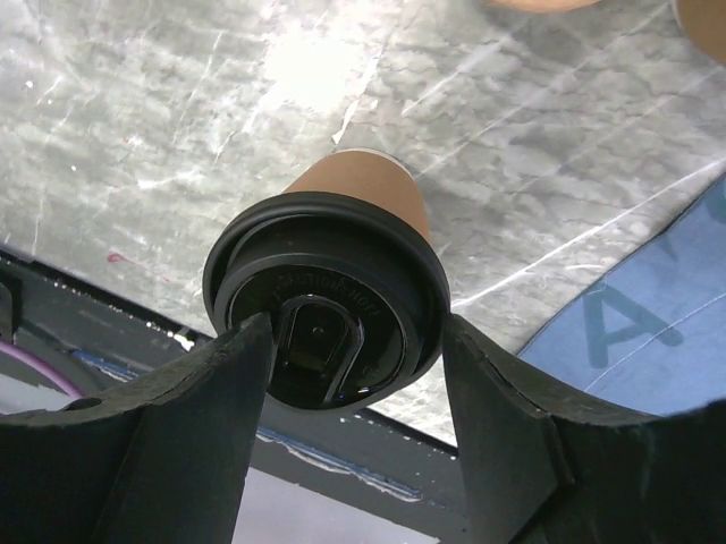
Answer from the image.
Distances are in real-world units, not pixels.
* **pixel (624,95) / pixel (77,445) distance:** 0.220 m.
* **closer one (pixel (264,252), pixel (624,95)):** Pixel (264,252).
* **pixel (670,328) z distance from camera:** 0.245 m.
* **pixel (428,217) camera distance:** 0.234 m.
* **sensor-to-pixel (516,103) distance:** 0.197 m.
